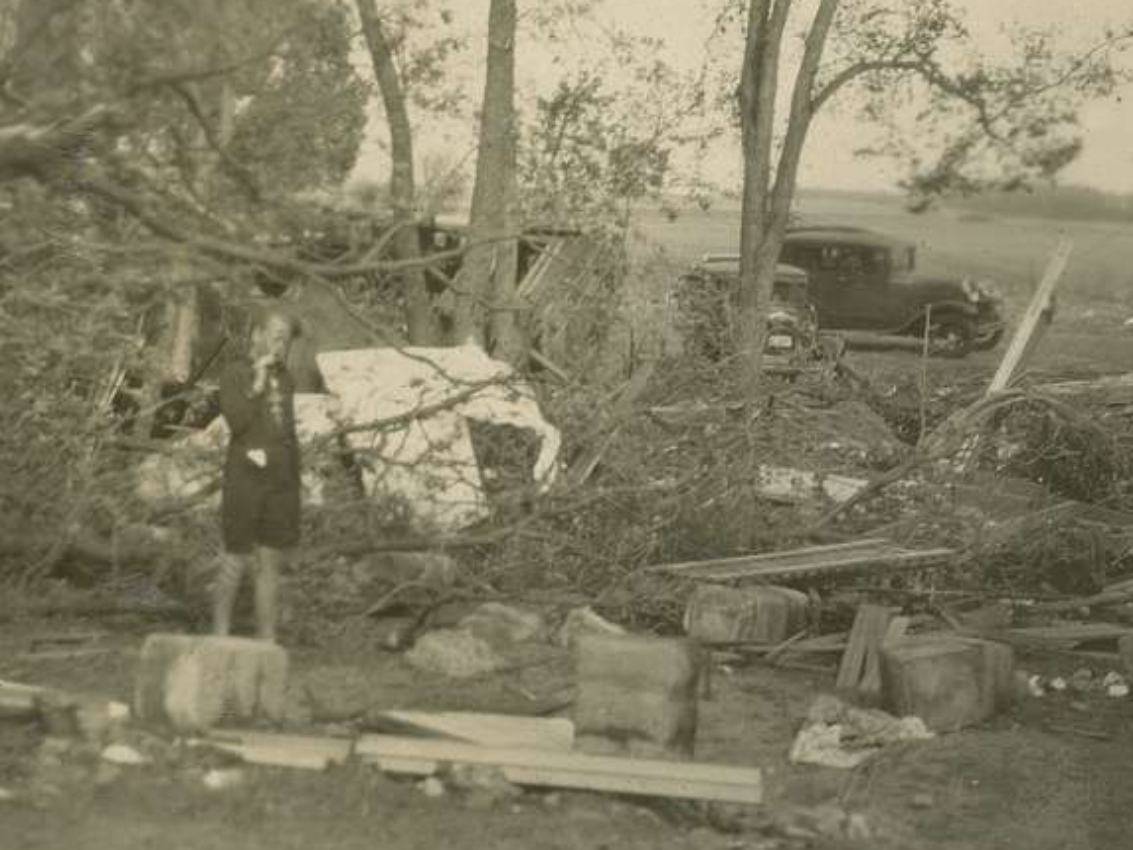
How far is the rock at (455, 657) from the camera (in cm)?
843.0
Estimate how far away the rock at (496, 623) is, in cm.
880.5
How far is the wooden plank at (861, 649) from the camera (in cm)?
910.9
